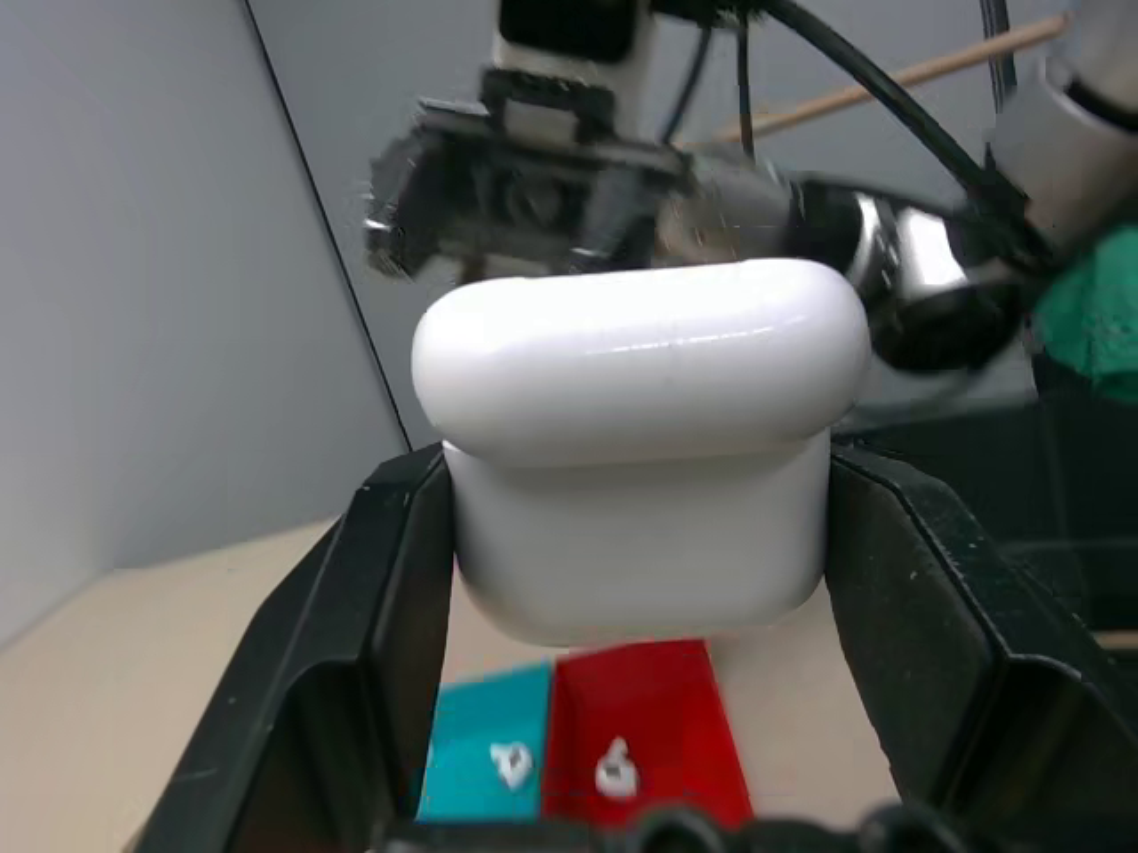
Operator: What's the small glossy white rounded case @ (633, 422)'s width? Reply in plain English.
Robot: About 47 millimeters across.
Operator: How much distance separates the camera from the small glossy white rounded case @ (633, 422)? Reply in plain English.
Robot: About 77 millimeters.
